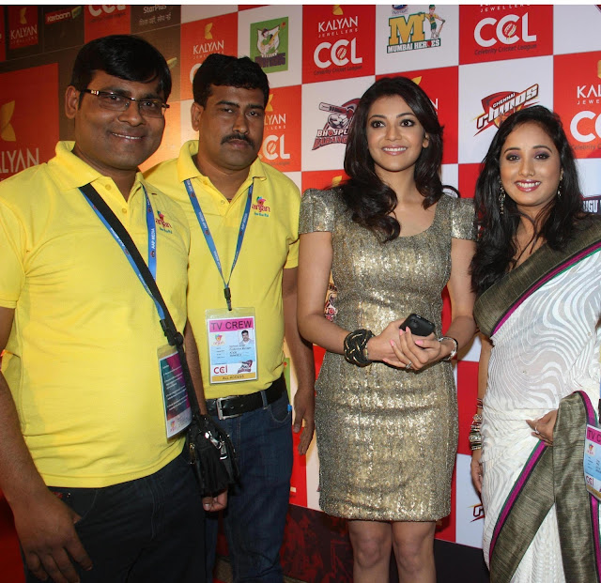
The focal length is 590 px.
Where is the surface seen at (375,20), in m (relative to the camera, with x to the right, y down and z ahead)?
(0.31, -1.14, 2.47)

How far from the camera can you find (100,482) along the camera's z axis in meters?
1.27

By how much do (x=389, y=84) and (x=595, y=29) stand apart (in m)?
0.84

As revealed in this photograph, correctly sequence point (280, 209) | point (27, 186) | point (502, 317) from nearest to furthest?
1. point (27, 186)
2. point (502, 317)
3. point (280, 209)

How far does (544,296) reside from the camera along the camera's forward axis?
168 cm

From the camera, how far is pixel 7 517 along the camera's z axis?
3088 mm

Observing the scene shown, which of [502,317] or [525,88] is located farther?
[525,88]

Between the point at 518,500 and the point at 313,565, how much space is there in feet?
4.53

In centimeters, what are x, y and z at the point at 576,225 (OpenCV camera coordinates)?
(81, -19, 172)

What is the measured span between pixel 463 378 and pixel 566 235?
88 centimetres

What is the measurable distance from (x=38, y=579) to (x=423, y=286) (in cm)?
125

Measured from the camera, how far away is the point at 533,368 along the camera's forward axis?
1.66 meters

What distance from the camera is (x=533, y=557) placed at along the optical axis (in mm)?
1650

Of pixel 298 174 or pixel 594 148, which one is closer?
pixel 594 148

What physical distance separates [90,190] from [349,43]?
1585 millimetres

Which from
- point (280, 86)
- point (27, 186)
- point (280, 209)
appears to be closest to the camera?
point (27, 186)

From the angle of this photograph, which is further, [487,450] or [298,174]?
[298,174]

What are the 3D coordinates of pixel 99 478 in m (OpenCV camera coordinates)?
(-0.44, 0.40, 1.27)

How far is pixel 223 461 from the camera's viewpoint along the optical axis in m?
1.50

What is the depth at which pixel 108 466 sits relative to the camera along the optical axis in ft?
4.22

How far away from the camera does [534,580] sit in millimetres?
1641

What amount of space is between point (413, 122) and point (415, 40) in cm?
75

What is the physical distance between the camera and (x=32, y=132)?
11.8ft
